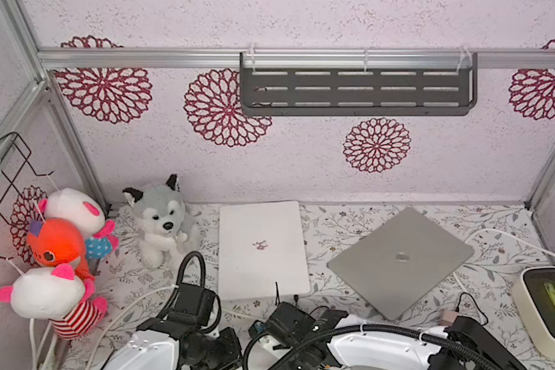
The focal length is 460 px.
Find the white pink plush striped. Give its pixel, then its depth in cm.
(60, 294), 82.1 cm
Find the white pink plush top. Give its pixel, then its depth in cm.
(75, 205), 95.2 cm
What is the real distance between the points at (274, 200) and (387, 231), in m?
0.321
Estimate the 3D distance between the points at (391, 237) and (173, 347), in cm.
70.1
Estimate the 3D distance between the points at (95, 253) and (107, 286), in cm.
8.2
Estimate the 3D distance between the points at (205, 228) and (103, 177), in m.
0.304
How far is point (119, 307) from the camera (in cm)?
103.2
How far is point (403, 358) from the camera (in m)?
0.576
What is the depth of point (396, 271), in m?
1.097
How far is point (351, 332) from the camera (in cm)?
64.6
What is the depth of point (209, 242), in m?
1.152
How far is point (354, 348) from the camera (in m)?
0.637
